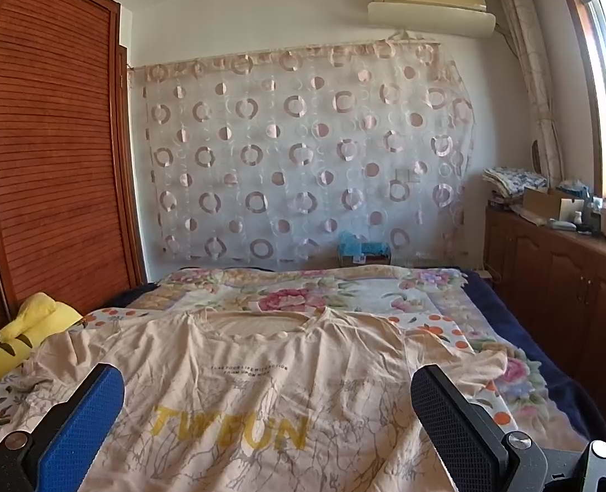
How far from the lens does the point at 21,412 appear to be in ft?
0.903

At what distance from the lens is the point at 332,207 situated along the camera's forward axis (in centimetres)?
221.0

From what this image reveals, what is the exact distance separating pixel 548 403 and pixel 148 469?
843mm

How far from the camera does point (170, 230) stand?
92.16 inches

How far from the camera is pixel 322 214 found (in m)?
2.224

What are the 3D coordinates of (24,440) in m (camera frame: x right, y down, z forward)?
(-0.067, 0.047, 0.053)

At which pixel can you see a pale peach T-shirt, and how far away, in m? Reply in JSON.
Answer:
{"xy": [259, 447], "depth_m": 0.282}

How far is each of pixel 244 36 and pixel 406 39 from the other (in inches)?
42.85

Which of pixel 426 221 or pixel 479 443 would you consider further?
pixel 426 221

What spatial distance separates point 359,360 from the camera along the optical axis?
43.3cm

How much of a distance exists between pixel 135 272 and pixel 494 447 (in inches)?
63.30

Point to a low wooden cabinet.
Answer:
(603, 291)

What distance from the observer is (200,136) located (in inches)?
85.73

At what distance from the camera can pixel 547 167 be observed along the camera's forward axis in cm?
167.4

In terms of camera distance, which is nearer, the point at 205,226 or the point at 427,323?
the point at 427,323

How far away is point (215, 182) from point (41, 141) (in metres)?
1.402

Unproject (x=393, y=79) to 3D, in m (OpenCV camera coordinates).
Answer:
(0.598, -1.066, 1.977)

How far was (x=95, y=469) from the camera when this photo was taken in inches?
9.02

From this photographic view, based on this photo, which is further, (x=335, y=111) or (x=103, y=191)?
(x=335, y=111)
